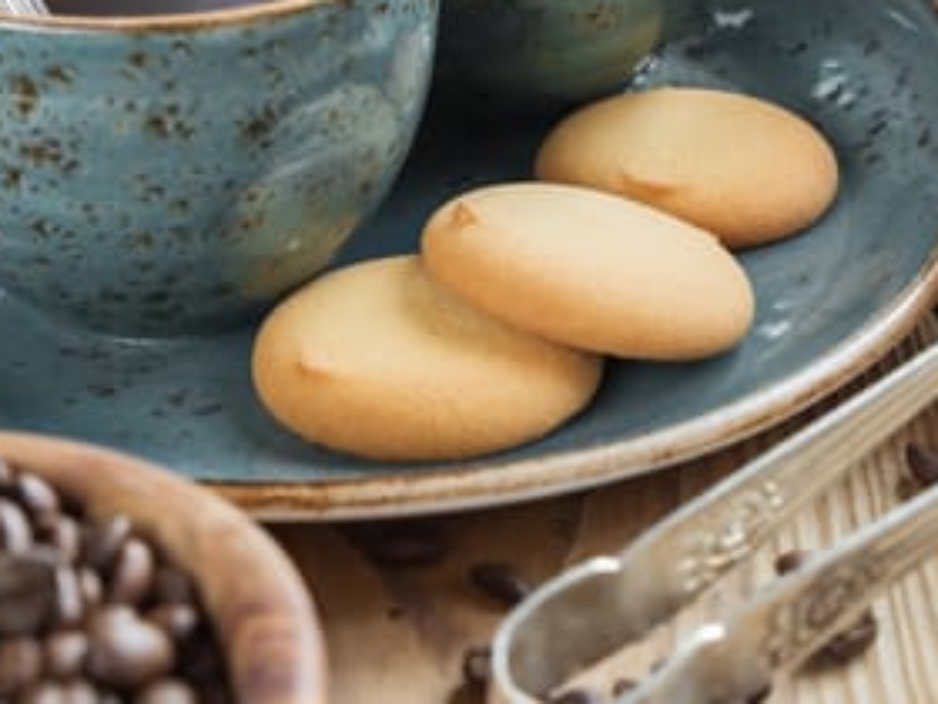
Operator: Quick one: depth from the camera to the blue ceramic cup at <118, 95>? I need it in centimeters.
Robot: 50.3 cm from the camera.
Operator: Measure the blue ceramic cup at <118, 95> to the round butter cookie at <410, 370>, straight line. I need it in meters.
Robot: Straight line: 0.059 m.
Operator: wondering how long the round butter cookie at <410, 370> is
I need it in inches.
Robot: It's about 2.0 in long.
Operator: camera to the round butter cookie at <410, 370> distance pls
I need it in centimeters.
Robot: 50.3 cm from the camera.
